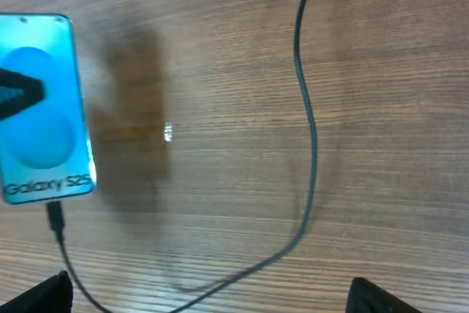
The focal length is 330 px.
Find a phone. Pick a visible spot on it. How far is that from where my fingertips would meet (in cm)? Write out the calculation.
Where the fingertips would meet: pixel (208, 292), depth ≈ 9.5 cm
Phone: pixel (25, 44), depth ≈ 23.9 cm
Ahead = object depth − fingertip depth = 23.9 − 9.5 = 14.4 cm
Right of the fingertips ≈ -13.7 cm
Down from the fingertips ≈ -13.0 cm
Distance = √(ahead² + right² + down²) = √(14.4² + (-13.7)² + (-13.0)²) = 23.7 cm
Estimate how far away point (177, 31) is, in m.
0.31
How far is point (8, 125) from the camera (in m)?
0.24
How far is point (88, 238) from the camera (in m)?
0.37
